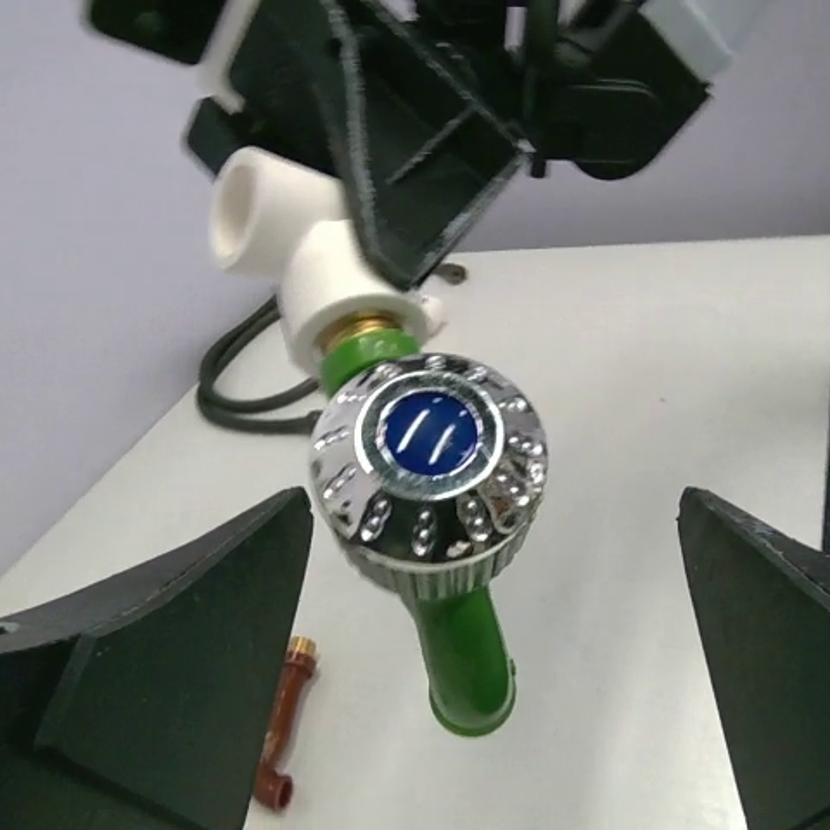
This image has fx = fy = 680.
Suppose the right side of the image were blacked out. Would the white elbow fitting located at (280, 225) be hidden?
no

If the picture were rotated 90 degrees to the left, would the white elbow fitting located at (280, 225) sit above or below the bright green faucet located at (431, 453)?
below

